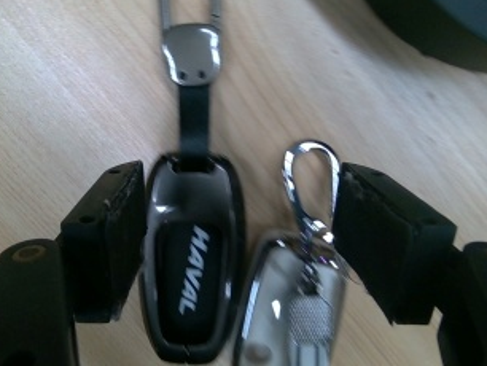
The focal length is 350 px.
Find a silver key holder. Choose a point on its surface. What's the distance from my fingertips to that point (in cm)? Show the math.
Where the fingertips would meet: pixel (240, 195), depth ≈ 11.2 cm
Silver key holder: pixel (191, 40), depth ≈ 11.7 cm
Forward = object depth - fingertip depth = 11.7 - 11.2 = 0.5 cm
Right of the fingertips ≈ -1.6 cm
Down from the fingertips ≈ -5.2 cm
Distance = sqrt(forward^2 + right^2 + down^2) = sqrt(0.5^2 + (-1.6)^2 + (-5.2)^2) = 5.5 cm
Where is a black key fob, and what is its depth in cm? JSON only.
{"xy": [194, 237], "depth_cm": 12.2}
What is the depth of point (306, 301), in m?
0.127
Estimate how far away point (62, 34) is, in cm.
12.7
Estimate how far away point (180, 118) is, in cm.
12.1
